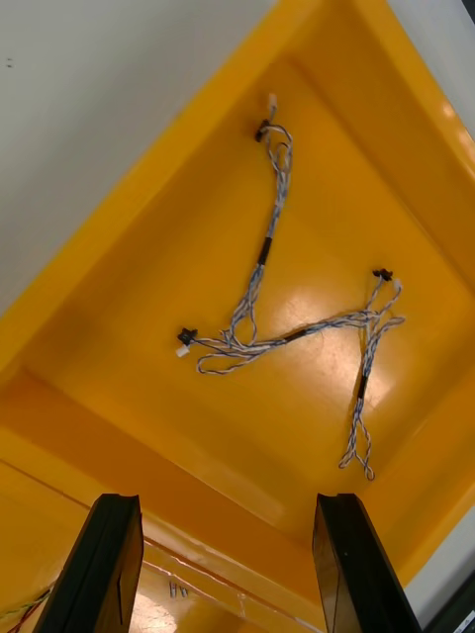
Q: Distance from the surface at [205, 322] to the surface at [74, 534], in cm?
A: 18.3
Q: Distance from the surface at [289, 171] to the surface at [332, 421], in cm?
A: 20.2
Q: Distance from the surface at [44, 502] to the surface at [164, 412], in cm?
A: 9.8
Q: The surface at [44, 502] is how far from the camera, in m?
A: 0.206
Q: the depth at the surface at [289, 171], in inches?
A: 10.6
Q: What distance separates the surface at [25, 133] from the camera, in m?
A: 0.225
